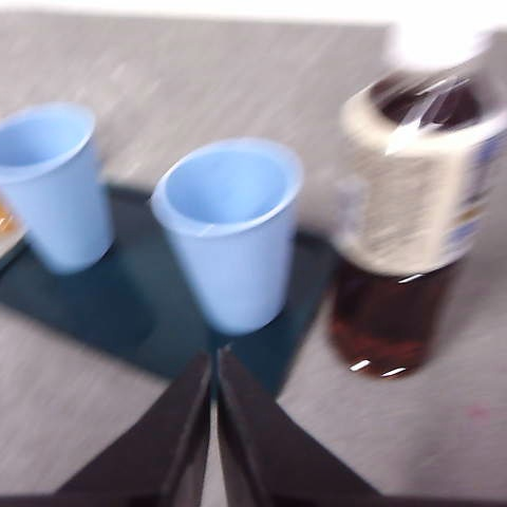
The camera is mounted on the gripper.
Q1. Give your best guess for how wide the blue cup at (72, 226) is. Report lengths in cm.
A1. About 7.2 centimetres.

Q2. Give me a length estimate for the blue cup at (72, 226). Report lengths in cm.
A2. About 12.5 centimetres.

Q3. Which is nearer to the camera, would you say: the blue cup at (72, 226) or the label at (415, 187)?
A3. The label.

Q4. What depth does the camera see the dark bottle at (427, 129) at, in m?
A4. About 0.183 metres.

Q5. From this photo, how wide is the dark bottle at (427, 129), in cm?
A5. About 6.5 centimetres.

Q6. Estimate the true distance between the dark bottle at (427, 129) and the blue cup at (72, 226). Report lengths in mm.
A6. About 260 millimetres.

